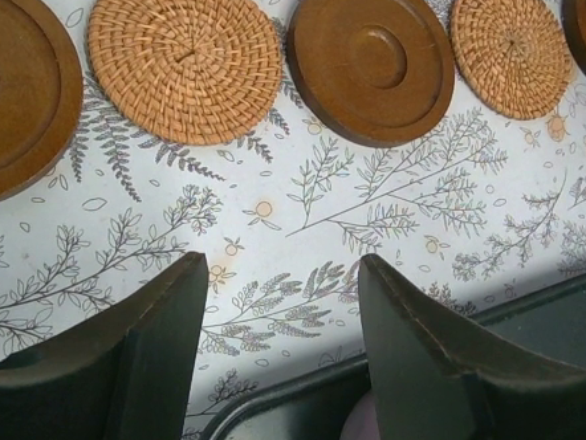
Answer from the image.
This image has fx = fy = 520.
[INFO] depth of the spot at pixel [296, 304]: 27 cm
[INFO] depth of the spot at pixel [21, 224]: 22 cm
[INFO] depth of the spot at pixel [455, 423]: 7 cm
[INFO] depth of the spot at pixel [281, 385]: 24 cm
